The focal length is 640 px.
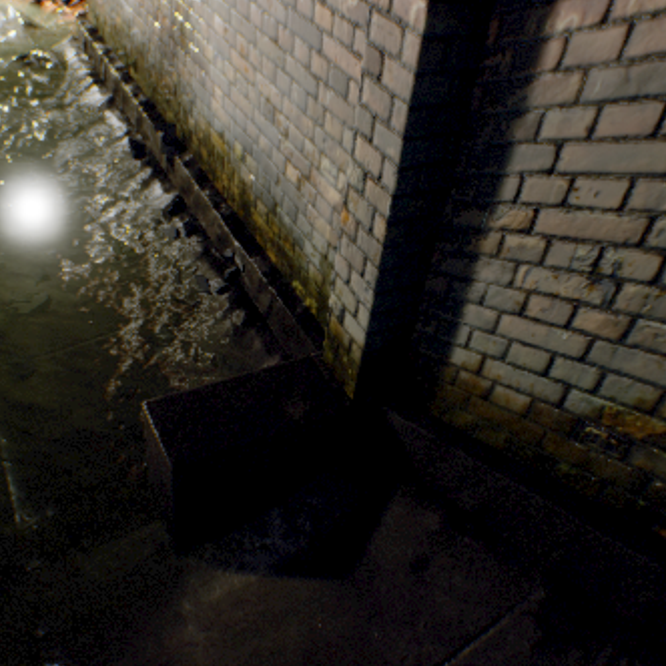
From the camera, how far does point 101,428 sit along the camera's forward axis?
3214 millimetres

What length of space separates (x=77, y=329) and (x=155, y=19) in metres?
2.15

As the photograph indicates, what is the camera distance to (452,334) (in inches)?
86.7

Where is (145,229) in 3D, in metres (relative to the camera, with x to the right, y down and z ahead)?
(-1.20, -0.67, 4.20)

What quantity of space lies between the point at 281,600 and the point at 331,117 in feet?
5.97

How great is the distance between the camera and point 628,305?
5.03 feet

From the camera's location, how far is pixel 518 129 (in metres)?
1.71

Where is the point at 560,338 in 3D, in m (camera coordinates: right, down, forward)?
(0.64, 0.01, 1.76)

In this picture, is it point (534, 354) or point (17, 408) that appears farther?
point (17, 408)

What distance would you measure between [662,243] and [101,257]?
3.51 metres

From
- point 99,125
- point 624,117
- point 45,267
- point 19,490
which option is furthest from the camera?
point 99,125

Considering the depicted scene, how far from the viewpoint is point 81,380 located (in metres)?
3.44

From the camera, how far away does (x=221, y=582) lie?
2.38 meters

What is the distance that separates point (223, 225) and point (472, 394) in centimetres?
207

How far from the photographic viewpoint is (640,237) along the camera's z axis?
1460 millimetres

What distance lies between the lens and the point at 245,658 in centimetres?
203

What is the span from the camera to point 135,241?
4156mm

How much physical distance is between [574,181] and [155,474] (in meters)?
1.85

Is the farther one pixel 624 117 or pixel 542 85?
pixel 542 85

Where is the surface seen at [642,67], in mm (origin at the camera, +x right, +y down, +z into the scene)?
(669, -572, 1349)

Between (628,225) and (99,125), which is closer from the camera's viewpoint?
(628,225)

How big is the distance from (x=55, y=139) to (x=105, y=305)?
205 centimetres

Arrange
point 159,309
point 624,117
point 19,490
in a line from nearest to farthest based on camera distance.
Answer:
point 624,117
point 19,490
point 159,309
